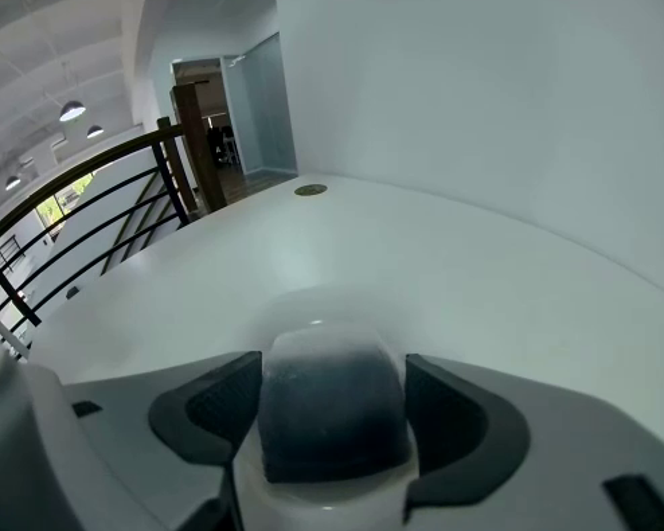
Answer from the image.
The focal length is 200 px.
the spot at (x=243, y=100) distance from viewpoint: 3.237 meters
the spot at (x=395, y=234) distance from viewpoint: 0.234 meters
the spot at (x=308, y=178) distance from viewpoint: 0.437 meters
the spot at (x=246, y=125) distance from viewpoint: 3.604 meters
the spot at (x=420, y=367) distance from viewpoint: 0.076 meters
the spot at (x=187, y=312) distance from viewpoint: 0.166 meters
